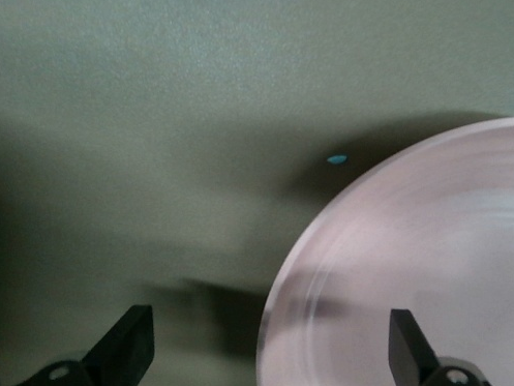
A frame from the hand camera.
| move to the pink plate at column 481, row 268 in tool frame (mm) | 89 right, 24 up, 8 forward |
